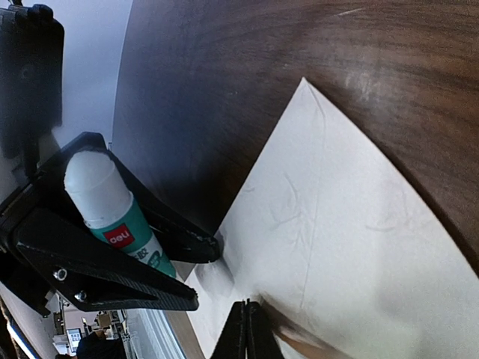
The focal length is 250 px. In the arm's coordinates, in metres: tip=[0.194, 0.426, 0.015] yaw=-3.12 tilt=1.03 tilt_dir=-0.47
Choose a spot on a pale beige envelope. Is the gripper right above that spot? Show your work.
Pale beige envelope: at (331, 238)
Where the gripper would land: (253, 311)
Offset right in the picture ≈ 0.037 m
Offset up in the picture ≈ 0.038 m
Picture right, in the arm's axes = (cos(yaw), sin(yaw)) = (cos(-3.12), sin(-3.12)) = (-1.000, -0.022)
Picture up, in the arm's axes = (-sin(yaw), cos(yaw)) = (0.022, -1.000)
Move = offset right × picture right + offset up × picture up = 0.037 × (-1.000, -0.022) + 0.038 × (0.022, -1.000) = (-0.036, -0.039) m
New position = tip + move = (0.194, 0.426) + (-0.036, -0.039) = (0.158, 0.387) m
Length of the move = √((-0.036)² + (-0.039)²) = 0.053 m
Lined up (within 0.02 m)? 0.053 ≥ 0.02, so no
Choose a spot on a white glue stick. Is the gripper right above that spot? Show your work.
White glue stick: at (110, 211)
Where the gripper would land: (253, 311)
Offset right in the picture ≈ -0.017 m
Offset up in the picture ≈ 0.044 m
Picture right, in the arm's axes = (cos(yaw), sin(yaw)) = (cos(-3.12), sin(-3.12)) = (-1.000, -0.022)
Picture up, in the arm's axes = (-sin(yaw), cos(yaw)) = (0.022, -1.000)
Move = offset right × picture right + offset up × picture up = -0.017 × (-1.000, -0.022) + 0.044 × (0.022, -1.000) = (0.018, -0.044) m
New position = tip + move = (0.194, 0.426) + (0.018, -0.044) = (0.212, 0.382) m
Length of the move = √(0.018² + (-0.044)²) = 0.048 m
Lined up (within 0.02 m)? 0.048 ≥ 0.02, so no
